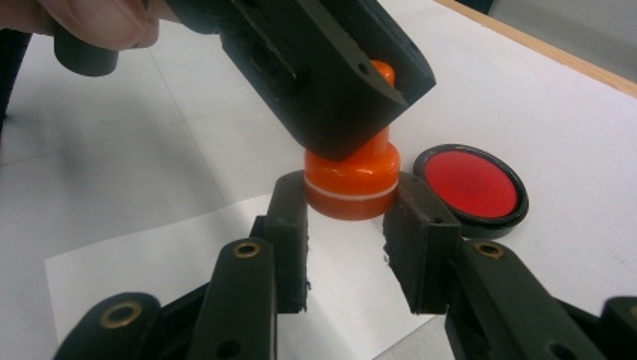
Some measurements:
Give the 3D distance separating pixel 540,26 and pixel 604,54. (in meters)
Straight line: 0.303 meters.
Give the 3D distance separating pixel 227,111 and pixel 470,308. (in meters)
Straight line: 0.217 meters.
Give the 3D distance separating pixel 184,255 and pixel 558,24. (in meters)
Straight line: 1.809 meters.
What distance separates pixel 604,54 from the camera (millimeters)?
Maybe 1278 millimeters.
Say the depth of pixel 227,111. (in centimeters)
It's about 24.3 centimeters away.
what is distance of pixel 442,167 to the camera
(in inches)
It's 8.1 inches away.
